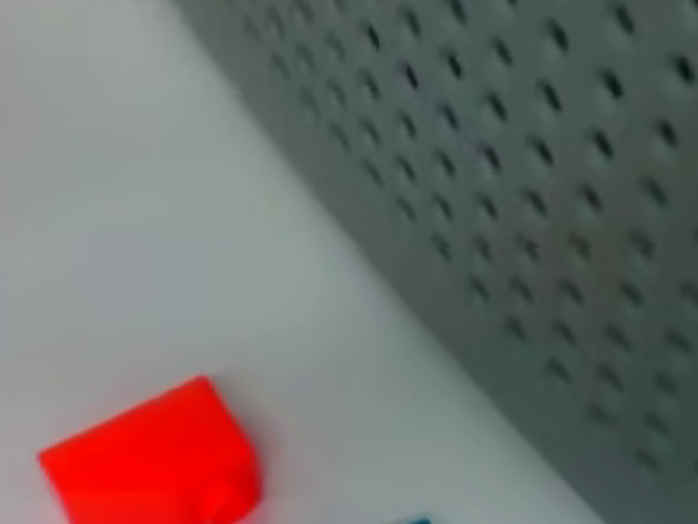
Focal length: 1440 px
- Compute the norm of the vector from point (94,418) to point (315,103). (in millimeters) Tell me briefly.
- Roughly 69mm in a straight line.
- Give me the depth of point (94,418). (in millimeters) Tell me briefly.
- It's 263mm away.
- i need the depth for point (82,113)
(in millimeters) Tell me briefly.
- Roughly 310mm from the viewpoint.
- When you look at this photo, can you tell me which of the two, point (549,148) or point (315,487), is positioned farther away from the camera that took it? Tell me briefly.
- That's point (315,487).
